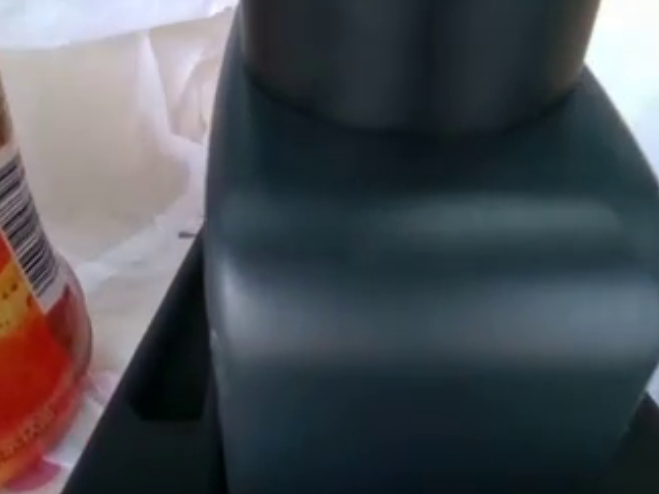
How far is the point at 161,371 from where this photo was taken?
88 mm

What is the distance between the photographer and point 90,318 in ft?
0.599

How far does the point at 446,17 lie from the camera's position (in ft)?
0.177

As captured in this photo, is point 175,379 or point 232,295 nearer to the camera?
point 232,295

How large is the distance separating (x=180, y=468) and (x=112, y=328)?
0.114 m

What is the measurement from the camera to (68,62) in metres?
0.223

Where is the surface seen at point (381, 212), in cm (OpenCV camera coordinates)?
(0.4, -0.3, 5.4)

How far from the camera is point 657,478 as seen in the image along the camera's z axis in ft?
0.252

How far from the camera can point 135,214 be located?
8.32 inches

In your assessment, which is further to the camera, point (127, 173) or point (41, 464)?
point (127, 173)

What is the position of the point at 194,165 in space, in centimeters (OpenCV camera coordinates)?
(-4.7, -2.8, 23.1)

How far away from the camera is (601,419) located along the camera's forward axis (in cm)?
6.1

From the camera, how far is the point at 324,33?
5.7cm

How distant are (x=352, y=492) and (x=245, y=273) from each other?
28mm

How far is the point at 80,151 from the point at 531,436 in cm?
19.1

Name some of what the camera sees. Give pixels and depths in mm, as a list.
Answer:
- barcode (19,232): 133 mm

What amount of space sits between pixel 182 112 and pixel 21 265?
116mm

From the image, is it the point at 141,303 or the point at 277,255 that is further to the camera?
the point at 141,303
